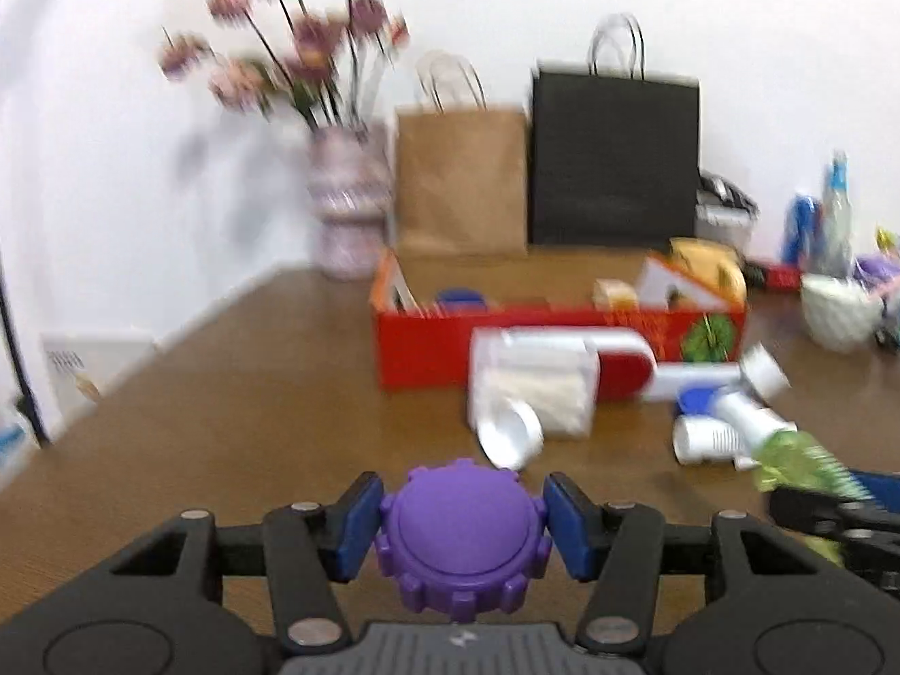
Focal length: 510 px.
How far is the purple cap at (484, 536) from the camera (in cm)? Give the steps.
Actual size ≈ 4.5 cm
Edges: (378, 558), (544, 524)
Apparent size = sqrt((544 - 378)^2 + (558 - 524)^2) = 169 px
Distance = focal length * actual size / apparent size = 510 * 4.5 / 169 = 13.6 cm
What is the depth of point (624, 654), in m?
0.055
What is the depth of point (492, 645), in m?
0.057
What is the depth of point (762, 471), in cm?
19.6
